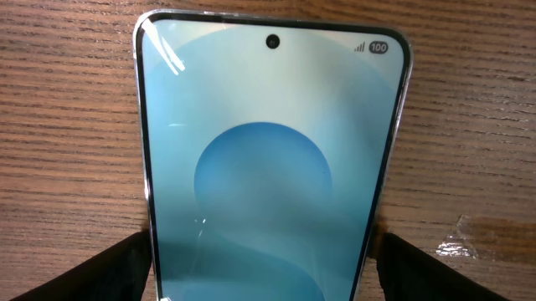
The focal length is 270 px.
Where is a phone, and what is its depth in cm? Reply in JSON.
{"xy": [270, 93], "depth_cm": 7.3}
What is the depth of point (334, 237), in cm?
9.0
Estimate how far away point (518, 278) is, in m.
0.10
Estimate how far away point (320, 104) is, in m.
0.07
